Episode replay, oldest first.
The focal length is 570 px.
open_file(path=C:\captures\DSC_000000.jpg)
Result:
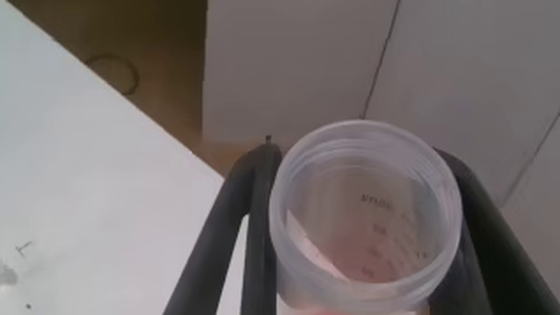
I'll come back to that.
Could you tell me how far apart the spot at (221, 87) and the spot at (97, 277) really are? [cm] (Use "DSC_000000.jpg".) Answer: 103.9
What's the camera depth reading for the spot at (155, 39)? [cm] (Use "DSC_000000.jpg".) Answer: 191.5
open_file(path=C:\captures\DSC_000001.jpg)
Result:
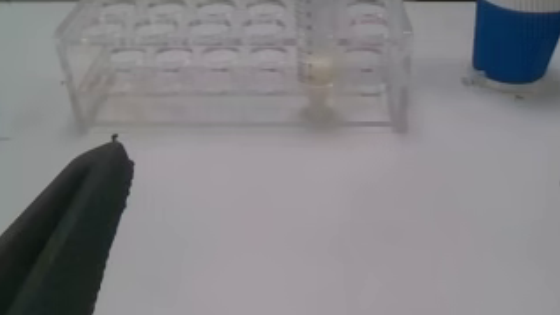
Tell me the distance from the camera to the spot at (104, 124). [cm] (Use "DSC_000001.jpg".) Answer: 42.9
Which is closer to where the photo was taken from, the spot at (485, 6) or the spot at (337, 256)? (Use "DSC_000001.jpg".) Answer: spot at (337, 256)
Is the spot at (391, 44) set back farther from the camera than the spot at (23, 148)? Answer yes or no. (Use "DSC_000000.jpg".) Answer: Yes
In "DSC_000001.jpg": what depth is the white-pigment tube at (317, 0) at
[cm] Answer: 37.5
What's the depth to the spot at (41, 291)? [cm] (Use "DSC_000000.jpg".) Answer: 37.3
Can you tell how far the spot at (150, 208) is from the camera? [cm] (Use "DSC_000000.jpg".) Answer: 43.2
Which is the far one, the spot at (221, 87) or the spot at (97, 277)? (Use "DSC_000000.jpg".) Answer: spot at (221, 87)
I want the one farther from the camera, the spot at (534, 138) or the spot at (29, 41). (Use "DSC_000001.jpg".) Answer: spot at (29, 41)
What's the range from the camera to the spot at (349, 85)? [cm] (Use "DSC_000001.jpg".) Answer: 41.2
